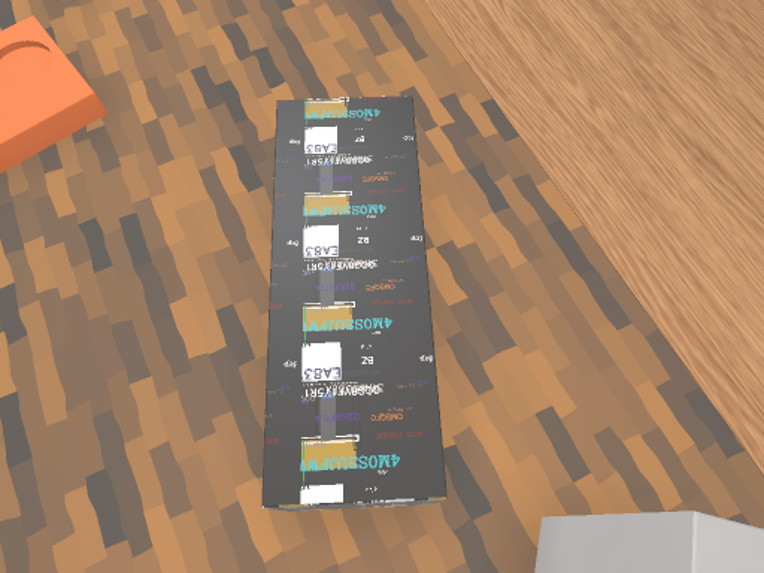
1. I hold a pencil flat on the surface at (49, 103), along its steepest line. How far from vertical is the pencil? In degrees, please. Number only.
90
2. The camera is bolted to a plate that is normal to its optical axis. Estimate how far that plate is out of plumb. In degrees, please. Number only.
67
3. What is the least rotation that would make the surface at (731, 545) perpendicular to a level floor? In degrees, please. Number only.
90
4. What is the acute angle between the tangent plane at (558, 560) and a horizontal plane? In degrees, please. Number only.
90
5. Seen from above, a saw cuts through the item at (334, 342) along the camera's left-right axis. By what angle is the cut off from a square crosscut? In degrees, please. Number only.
3
